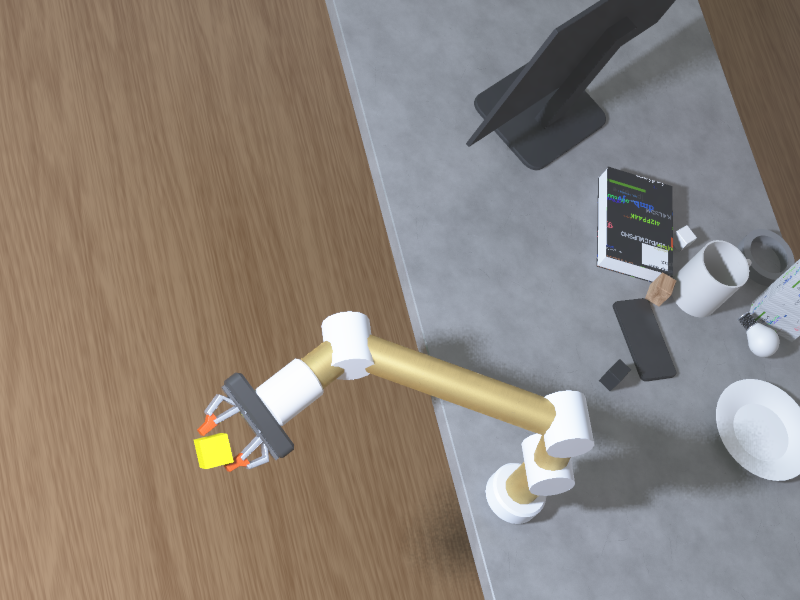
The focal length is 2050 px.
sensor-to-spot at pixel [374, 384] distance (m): 4.02
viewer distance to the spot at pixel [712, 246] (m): 3.46
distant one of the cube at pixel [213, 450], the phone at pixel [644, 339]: phone
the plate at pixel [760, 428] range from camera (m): 3.43
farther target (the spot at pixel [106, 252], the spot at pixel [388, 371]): spot at pixel [106, 252]
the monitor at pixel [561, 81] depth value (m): 3.45
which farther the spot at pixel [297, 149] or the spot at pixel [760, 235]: spot at pixel [297, 149]
